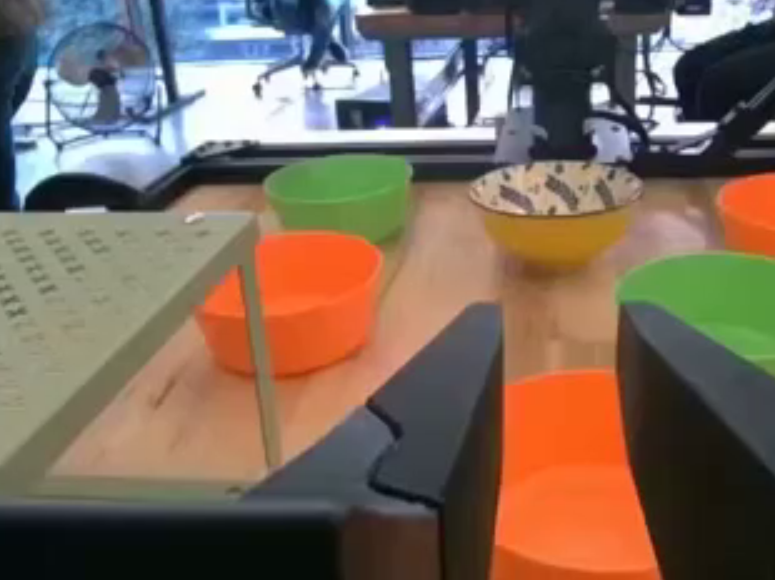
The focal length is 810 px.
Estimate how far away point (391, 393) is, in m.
0.078
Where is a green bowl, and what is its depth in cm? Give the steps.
Position in the image: (353, 203)
Endpoints: (268, 198), (408, 198)
Size in pixels = 408 − 268 = 140 px
Actual size ≈ 10.6 cm
Distance from the camera = focal length × actual size / size in pixels = 810 × 10.6 / 140 = 61.3 cm
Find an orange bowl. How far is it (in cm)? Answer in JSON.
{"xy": [316, 266], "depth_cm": 53.7}
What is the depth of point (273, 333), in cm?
43.8
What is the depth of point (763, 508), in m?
0.063
